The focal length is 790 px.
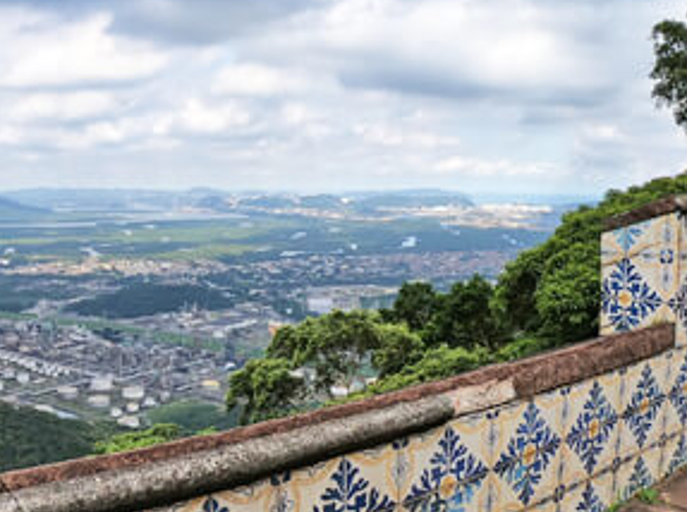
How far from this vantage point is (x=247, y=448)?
175 centimetres

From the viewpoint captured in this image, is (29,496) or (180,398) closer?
(29,496)

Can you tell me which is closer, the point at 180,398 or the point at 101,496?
the point at 101,496

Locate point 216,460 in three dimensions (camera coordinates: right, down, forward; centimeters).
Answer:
(-25, 41, 171)

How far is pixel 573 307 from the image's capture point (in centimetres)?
907

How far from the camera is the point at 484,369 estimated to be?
2.34m

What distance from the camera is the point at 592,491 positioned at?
2663 millimetres

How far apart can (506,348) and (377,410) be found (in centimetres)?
1043

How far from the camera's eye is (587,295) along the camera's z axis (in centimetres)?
896

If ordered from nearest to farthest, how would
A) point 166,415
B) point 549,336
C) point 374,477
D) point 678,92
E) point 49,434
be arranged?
point 374,477 → point 549,336 → point 678,92 → point 49,434 → point 166,415

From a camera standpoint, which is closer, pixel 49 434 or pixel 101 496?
pixel 101 496

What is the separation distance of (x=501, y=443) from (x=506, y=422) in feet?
0.20

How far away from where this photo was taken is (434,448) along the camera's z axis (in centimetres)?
210

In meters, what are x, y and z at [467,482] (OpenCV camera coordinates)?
(0.35, 0.61, 2.22)

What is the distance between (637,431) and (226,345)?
58.6m

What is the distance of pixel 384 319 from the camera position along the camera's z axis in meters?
17.6

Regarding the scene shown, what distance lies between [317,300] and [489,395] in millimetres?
63081

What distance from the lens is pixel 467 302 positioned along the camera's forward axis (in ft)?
50.9

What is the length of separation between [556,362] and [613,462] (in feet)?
1.87

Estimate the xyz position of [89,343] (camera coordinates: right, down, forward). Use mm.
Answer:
(-19554, 6537, 65538)

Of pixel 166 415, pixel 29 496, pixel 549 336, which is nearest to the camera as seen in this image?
pixel 29 496

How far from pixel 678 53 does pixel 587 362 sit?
25611 millimetres

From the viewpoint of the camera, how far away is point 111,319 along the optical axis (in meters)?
76.0
